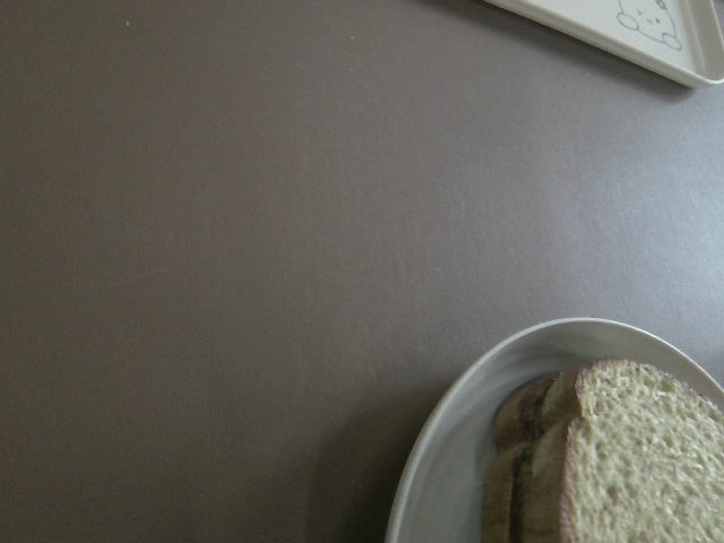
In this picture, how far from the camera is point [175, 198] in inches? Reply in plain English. 7.4 in from the camera.
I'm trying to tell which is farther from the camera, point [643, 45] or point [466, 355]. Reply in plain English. Point [643, 45], I'd say.
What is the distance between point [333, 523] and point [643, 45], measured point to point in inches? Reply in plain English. About 13.6 in, straight-line.
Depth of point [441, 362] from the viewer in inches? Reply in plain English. The camera is 8.3 in from point [441, 362].
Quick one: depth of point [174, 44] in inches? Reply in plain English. Looks like 8.1 in.
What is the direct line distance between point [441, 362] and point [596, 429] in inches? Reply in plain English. It's about 2.4 in.
